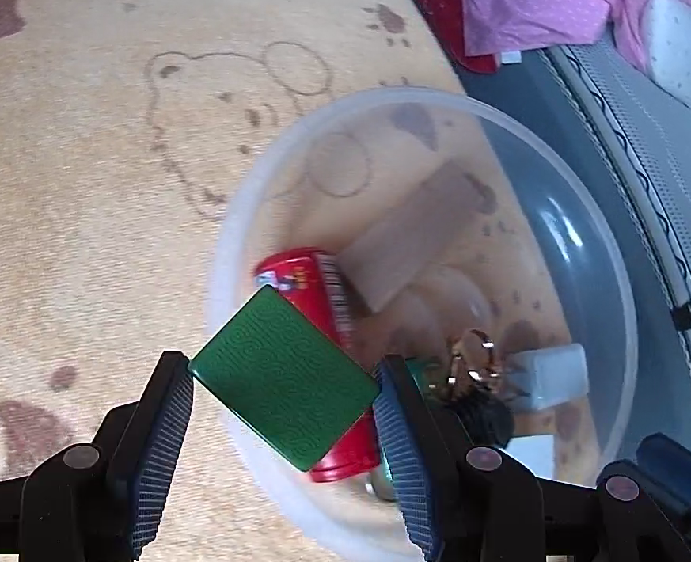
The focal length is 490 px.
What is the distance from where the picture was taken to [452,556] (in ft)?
0.222

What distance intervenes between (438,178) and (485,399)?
0.361 feet

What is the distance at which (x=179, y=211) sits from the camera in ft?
0.673

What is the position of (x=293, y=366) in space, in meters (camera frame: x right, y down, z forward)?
(-0.012, 0.019, 0.110)

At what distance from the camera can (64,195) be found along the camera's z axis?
0.188 m

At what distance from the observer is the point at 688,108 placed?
103.8 centimetres

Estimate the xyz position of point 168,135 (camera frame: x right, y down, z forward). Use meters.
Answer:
(-0.082, -0.068, 0.212)

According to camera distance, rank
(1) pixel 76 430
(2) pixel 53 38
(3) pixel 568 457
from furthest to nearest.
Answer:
(3) pixel 568 457 > (2) pixel 53 38 > (1) pixel 76 430

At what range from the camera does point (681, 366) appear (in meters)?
0.867

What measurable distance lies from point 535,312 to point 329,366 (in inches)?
7.27

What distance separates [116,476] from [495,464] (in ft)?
0.209

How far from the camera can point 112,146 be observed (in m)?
0.201

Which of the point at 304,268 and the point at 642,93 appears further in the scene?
the point at 642,93

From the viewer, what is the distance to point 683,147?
96.3cm

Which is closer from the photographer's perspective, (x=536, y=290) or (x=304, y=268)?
(x=304, y=268)

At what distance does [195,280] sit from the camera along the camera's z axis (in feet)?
0.657

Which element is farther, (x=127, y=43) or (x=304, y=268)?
(x=127, y=43)

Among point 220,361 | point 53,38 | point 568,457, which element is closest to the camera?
point 220,361

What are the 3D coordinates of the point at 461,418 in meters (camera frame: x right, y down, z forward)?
(0.049, 0.057, 0.195)

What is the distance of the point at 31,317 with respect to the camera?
0.171 meters

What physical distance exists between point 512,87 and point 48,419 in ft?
3.767

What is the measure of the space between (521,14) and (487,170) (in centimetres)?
91.1

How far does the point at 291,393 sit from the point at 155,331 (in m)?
0.103
